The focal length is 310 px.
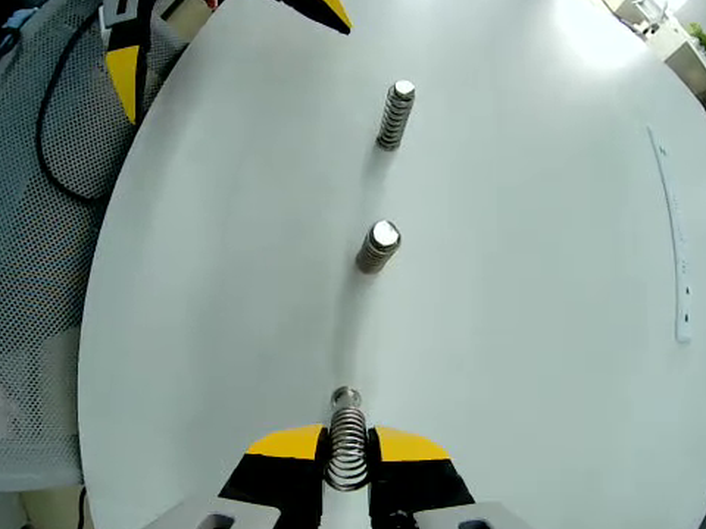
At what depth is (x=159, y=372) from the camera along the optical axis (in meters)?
0.165

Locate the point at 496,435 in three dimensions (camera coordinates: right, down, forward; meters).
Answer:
(0.099, 0.115, 0.173)

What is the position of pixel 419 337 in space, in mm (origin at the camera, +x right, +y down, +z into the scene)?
(41, 44, 182)

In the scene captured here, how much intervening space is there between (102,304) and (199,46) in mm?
249

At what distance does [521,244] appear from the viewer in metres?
0.200

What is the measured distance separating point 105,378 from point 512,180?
33.6 centimetres

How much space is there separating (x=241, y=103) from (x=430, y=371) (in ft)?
0.764

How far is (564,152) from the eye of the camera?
0.222 meters

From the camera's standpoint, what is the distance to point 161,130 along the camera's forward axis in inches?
7.79

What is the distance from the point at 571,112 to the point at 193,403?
1.365 ft

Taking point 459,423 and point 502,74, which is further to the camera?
point 502,74

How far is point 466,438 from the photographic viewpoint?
172mm

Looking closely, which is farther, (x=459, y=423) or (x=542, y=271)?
(x=542, y=271)

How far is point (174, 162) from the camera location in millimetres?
193

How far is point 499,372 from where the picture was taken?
0.181 m

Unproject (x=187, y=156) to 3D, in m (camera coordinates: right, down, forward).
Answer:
(-0.119, -0.081, 0.195)

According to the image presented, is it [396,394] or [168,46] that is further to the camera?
[168,46]

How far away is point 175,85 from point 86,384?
257mm

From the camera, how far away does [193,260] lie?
18.1 cm

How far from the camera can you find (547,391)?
0.593 ft

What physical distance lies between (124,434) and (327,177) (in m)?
0.235
